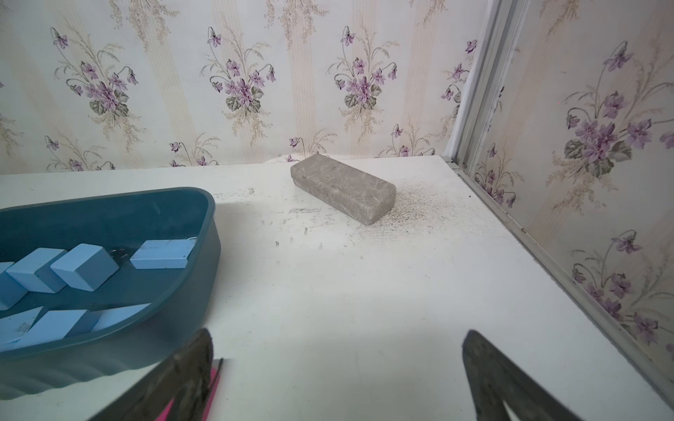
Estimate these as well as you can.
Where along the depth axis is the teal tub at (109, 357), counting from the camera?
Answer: 6.7 inches
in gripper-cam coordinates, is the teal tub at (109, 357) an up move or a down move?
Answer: down
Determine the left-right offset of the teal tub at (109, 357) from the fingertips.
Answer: left: 6.6 inches
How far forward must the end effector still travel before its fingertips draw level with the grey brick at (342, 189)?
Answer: 9.5 inches
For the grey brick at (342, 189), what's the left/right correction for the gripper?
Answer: right: 0.1 inches
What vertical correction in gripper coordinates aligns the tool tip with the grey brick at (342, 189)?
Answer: down: 1.4 inches
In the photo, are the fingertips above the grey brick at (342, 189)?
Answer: no
